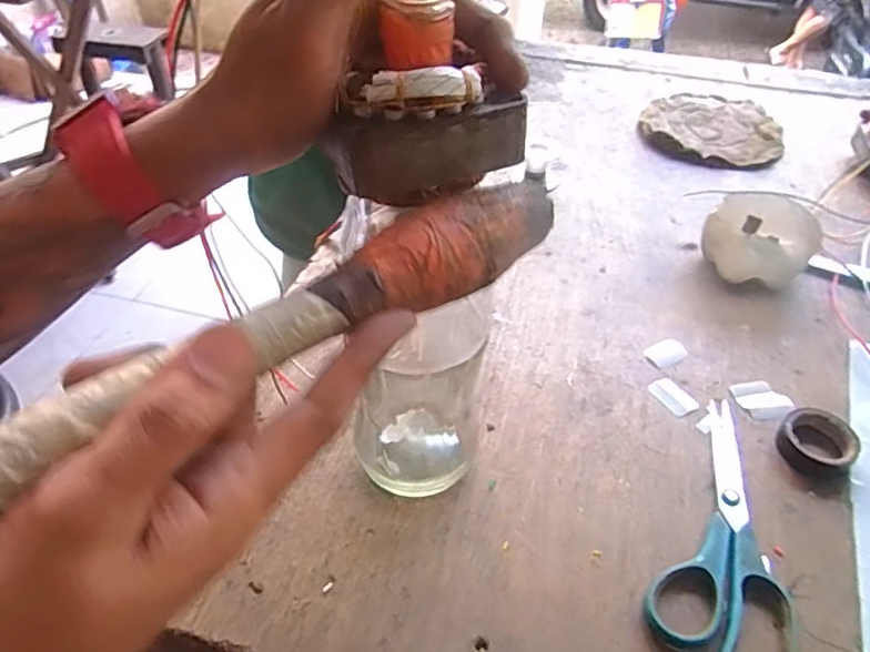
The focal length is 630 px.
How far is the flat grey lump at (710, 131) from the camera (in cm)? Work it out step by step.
Opposite edges: (637, 120), (783, 141)
Real size ≈ 18.9 cm
Size in pixels = √((783 - 637)² + (141 - 120)²) = 148 px
Distance = focal length · real size / size in pixels = 630 · 18.9 / 148 = 80.5 cm
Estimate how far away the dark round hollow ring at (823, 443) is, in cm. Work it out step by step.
Opposite edges: (775, 444), (861, 444)
Real size ≈ 5.9 cm
Size in pixels = 861 - 775 = 86 px
Distance = focal length · real size / size in pixels = 630 · 5.9 / 86 = 43.2 cm
